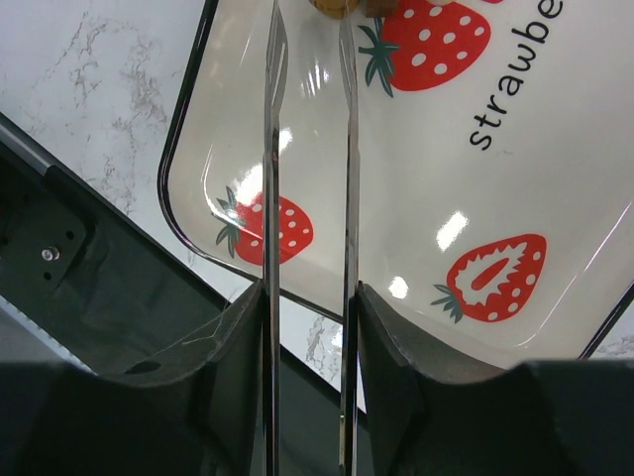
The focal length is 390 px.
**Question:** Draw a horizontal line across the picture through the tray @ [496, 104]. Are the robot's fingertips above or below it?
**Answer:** Below

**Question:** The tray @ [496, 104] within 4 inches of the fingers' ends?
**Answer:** Nope

